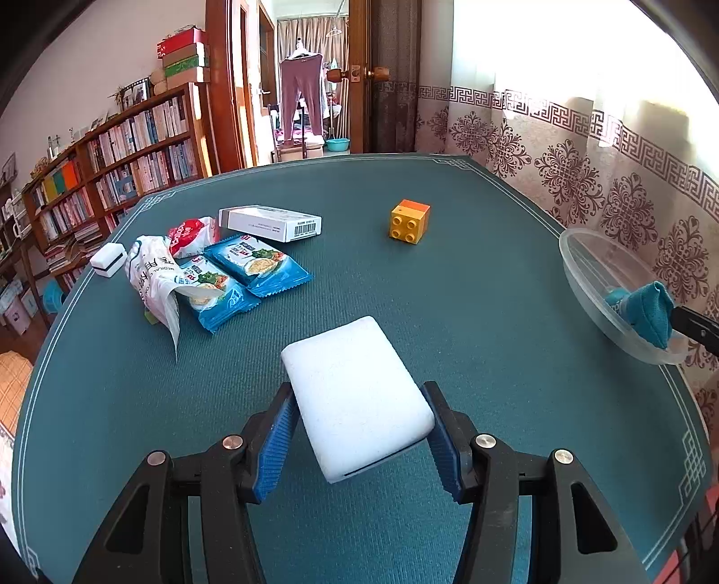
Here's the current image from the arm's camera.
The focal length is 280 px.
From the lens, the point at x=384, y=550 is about 0.105 metres away.
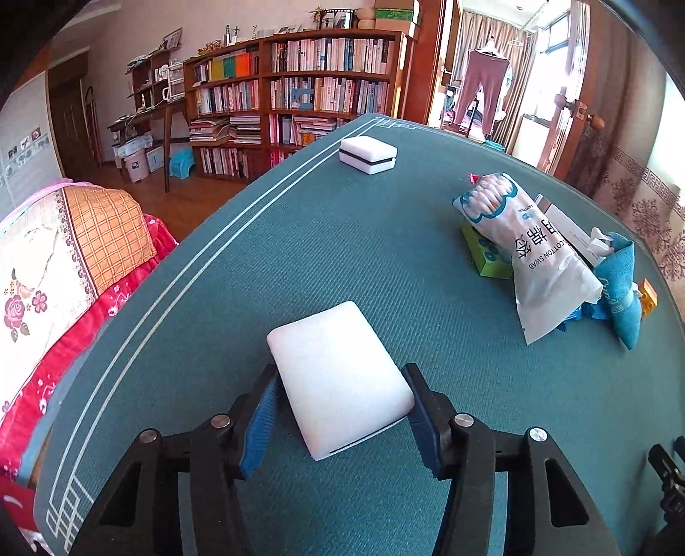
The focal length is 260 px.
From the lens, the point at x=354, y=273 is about 0.175 metres away.
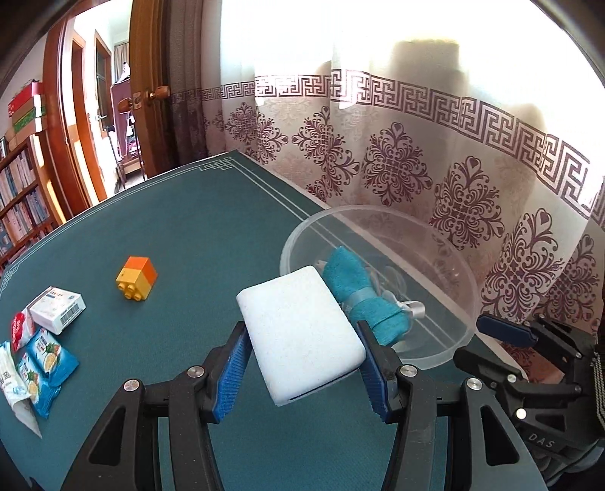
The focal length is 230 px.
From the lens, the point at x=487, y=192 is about 0.208 metres away.
